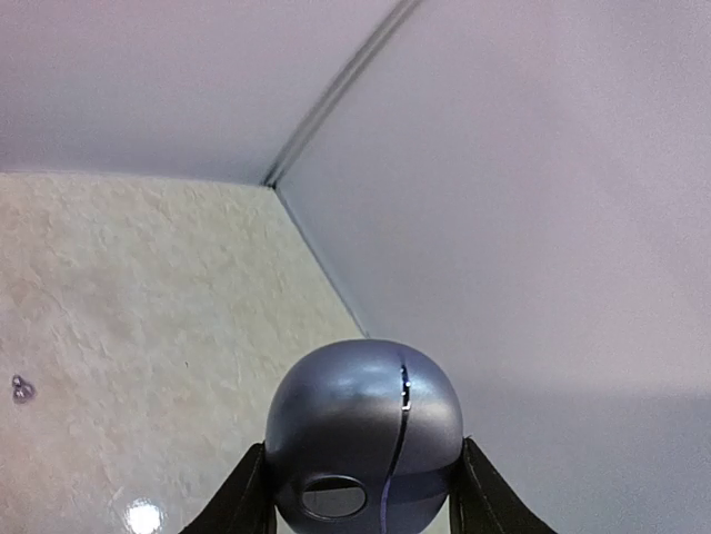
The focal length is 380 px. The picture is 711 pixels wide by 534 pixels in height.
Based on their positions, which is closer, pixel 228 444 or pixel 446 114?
pixel 228 444

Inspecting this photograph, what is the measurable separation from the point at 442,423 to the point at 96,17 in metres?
0.598

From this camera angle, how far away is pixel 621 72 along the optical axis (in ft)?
1.351

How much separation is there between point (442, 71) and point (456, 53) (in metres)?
0.041

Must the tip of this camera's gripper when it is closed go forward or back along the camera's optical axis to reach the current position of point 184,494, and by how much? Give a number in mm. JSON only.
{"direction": "forward", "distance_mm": 226}

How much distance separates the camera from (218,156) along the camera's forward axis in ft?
2.338

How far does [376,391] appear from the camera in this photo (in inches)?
2.89

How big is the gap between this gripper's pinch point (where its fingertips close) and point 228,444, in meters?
0.370

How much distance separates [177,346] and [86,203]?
26.9cm

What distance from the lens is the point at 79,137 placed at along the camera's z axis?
1.580 ft

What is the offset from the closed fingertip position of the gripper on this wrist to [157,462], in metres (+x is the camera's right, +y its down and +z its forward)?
(-0.212, 0.154, 0.231)

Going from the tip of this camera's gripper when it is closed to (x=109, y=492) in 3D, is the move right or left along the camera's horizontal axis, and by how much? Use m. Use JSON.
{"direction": "left", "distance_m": 0.243}

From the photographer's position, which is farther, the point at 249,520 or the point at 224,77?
the point at 224,77

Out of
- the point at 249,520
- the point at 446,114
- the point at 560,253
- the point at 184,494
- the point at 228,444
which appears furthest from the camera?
the point at 446,114

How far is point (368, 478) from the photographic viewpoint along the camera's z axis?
7.3 cm

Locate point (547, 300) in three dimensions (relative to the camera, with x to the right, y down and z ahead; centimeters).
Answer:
(28.0, 5.2, 51.0)

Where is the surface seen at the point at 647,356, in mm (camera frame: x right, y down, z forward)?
(410, 128, 417)

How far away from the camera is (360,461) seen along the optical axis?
7.2cm

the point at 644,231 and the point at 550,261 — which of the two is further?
the point at 550,261

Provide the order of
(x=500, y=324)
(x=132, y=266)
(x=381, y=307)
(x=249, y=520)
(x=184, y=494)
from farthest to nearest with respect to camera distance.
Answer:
(x=381, y=307), (x=500, y=324), (x=132, y=266), (x=184, y=494), (x=249, y=520)

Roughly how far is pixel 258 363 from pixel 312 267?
0.263 metres

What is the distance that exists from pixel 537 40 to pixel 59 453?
822 millimetres

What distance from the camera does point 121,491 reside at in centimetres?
27.9

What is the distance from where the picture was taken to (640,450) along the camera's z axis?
41.2 centimetres

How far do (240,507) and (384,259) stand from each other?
24.57 inches

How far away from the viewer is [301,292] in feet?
2.161

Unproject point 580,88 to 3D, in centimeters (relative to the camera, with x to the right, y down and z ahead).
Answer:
(33.2, -26.3, 45.5)
